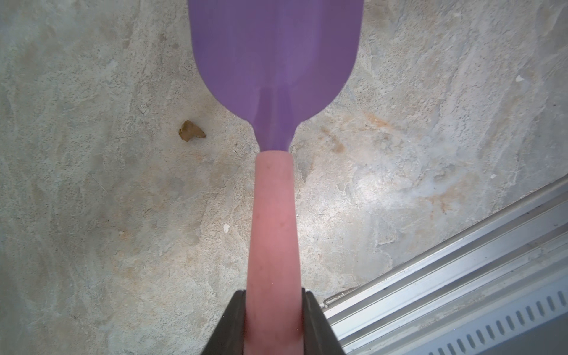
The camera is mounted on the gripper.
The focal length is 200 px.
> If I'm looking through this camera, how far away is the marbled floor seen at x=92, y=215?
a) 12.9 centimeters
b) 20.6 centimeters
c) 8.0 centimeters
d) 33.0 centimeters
b
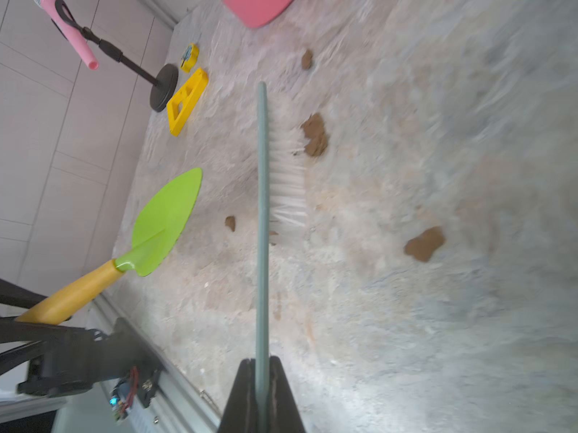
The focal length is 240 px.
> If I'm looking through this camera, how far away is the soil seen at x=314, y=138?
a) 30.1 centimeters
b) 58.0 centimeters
a
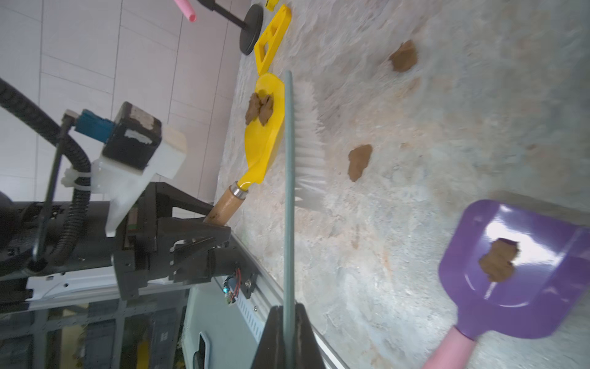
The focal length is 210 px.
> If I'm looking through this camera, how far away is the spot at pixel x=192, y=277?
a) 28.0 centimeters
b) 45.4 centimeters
b
